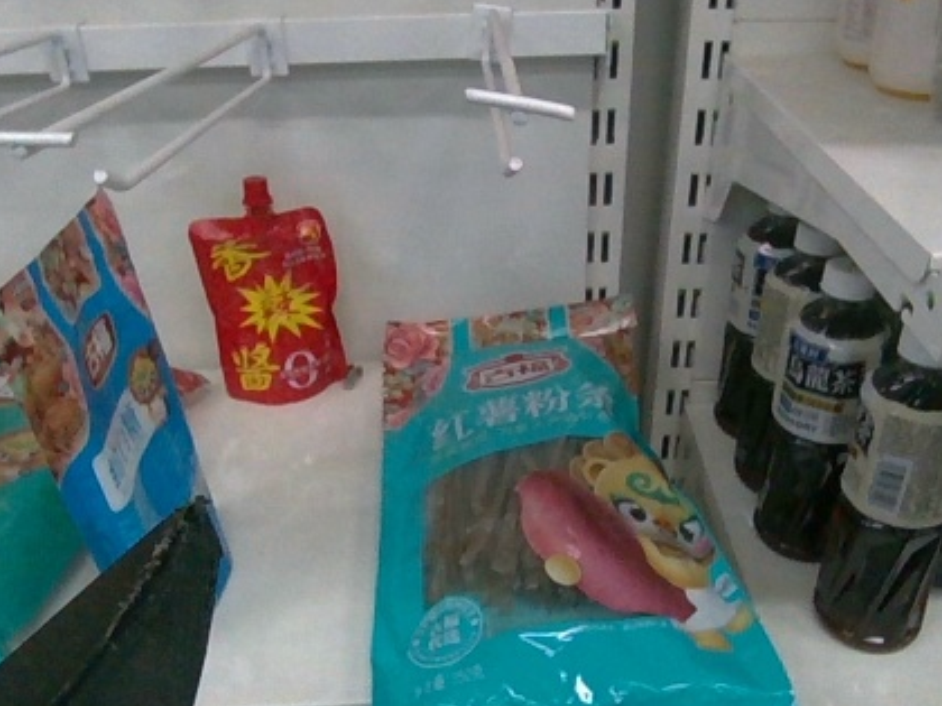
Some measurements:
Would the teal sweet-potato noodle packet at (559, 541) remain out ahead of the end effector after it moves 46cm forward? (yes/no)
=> no
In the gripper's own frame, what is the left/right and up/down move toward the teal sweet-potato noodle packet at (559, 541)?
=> 2.5cm right and 27.0cm down
